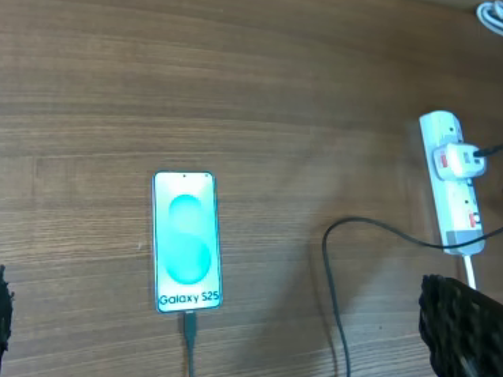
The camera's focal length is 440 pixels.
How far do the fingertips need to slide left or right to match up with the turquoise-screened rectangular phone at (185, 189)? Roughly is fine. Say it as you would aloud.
Left: forty-three millimetres

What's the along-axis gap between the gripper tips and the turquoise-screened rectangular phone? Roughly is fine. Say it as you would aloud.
Three hundred forty-three millimetres

